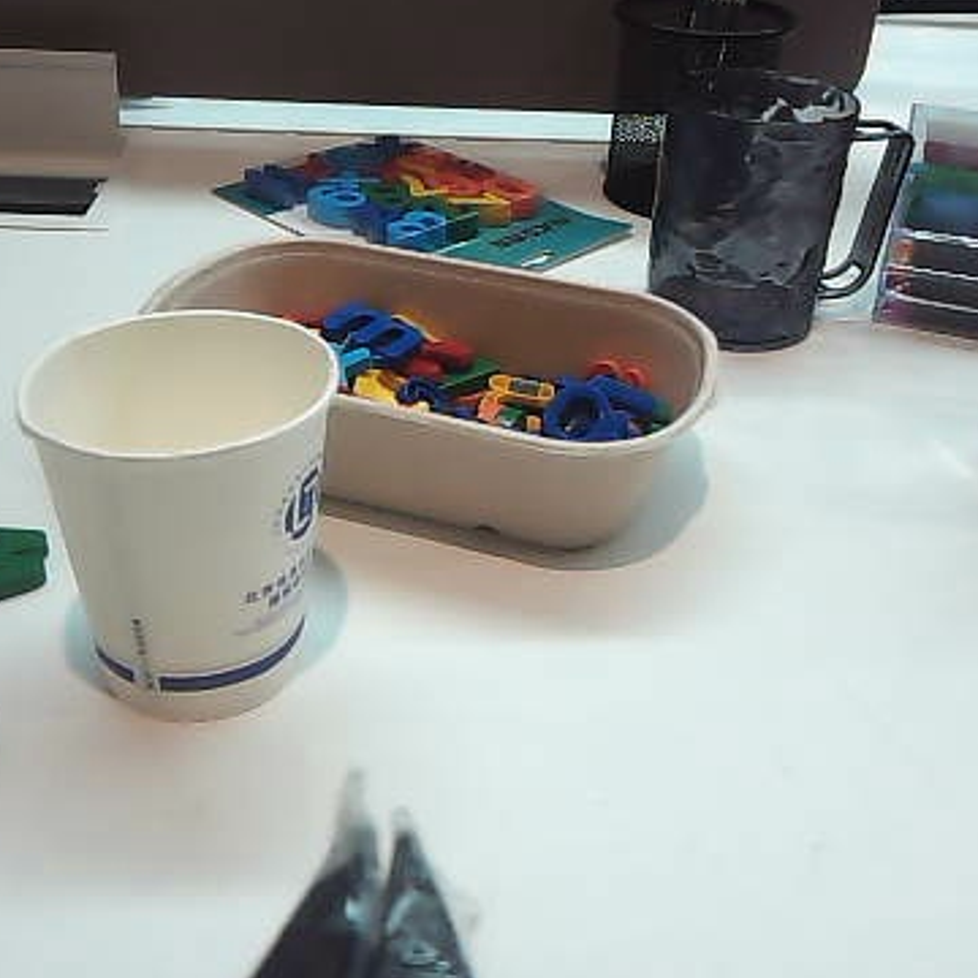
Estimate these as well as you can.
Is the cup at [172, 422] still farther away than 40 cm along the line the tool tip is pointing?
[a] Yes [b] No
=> b
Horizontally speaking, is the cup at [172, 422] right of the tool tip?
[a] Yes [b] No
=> b
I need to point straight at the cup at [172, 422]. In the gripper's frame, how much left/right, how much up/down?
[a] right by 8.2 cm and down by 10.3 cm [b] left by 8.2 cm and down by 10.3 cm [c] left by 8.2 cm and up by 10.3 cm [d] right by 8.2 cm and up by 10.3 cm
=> b
